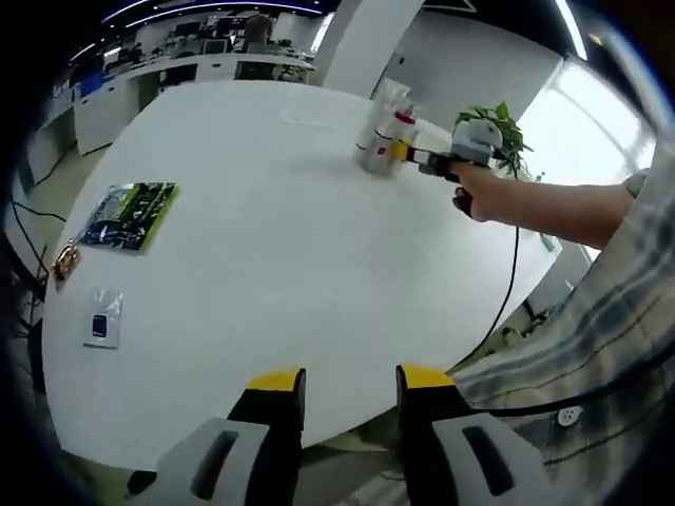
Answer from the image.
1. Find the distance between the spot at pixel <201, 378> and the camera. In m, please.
0.14 m
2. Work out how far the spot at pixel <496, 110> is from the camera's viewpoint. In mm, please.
681 mm
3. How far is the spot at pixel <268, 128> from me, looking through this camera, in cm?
39 cm
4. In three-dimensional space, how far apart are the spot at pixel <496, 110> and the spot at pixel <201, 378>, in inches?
51 in
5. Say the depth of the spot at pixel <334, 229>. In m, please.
0.28 m
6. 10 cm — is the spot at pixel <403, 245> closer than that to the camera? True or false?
false
